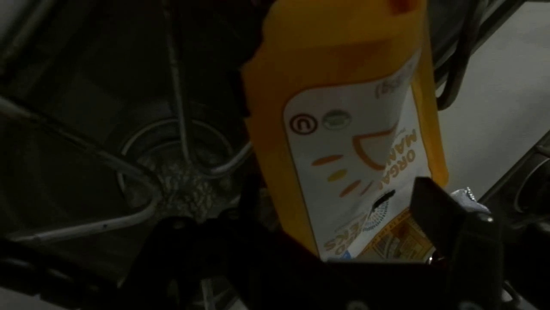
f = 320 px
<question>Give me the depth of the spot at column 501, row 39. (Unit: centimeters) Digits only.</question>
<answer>25.9</answer>
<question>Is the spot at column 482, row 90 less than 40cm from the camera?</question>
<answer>yes</answer>
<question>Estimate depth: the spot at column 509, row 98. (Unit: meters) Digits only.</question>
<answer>0.293</answer>
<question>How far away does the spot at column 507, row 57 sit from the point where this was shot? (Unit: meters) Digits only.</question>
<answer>0.270</answer>
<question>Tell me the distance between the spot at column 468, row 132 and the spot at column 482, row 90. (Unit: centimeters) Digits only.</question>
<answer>4.0</answer>
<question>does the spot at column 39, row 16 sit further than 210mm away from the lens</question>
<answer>no</answer>
